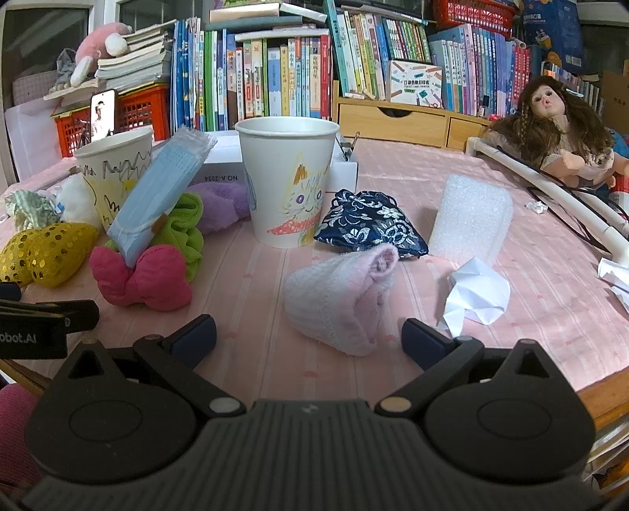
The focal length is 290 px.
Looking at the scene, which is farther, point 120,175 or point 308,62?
point 308,62

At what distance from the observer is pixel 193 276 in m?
0.181

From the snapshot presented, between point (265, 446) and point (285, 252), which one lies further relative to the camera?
point (285, 252)

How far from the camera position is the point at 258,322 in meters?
0.158

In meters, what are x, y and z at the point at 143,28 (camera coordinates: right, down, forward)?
(-0.576, -0.764, 0.657)

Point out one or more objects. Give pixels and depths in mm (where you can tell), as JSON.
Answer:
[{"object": "cat-drawn paper cup", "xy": [289, 185], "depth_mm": 190}, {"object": "white tube", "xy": [550, 193], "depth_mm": 299}, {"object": "pale pink sock", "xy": [342, 295], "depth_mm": 124}, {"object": "navy floral pouch", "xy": [369, 226], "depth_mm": 195}, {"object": "doll", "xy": [558, 130]}]

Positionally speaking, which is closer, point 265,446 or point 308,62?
point 265,446

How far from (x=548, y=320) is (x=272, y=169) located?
21.9 cm

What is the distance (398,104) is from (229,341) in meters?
0.573

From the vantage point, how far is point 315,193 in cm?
20.5

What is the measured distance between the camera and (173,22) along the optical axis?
0.436 m

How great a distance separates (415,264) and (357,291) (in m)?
0.101

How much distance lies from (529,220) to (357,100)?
41.1 centimetres

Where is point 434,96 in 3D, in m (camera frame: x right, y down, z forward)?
(0.263, -0.332, 0.528)

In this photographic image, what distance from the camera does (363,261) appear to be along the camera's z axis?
130mm

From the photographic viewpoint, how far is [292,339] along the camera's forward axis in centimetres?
14.9

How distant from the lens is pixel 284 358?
13.9 cm

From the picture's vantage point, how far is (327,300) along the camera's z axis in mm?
126
